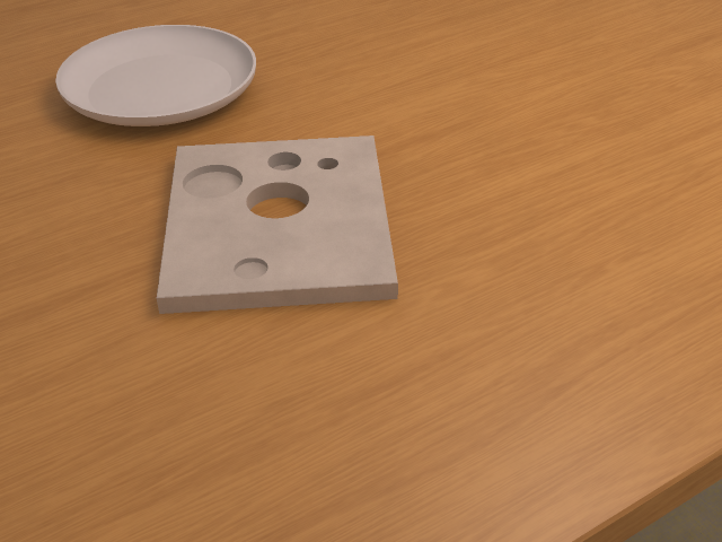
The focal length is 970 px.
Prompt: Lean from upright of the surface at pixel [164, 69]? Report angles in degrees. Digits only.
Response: 90

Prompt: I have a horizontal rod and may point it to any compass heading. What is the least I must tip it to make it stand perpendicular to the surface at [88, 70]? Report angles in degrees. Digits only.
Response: 61

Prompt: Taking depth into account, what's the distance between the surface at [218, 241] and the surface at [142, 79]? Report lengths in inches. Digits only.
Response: 11

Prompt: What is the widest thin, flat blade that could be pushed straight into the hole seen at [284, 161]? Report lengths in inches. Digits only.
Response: 1

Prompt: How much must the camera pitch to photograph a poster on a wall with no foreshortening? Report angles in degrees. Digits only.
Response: 39

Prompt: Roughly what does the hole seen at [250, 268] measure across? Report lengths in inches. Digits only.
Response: 1

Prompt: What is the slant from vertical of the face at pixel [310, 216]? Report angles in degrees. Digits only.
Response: 90

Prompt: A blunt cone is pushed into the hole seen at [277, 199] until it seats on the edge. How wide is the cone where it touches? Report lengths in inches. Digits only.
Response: 2

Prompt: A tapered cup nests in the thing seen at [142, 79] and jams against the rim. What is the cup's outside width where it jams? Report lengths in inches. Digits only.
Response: 7

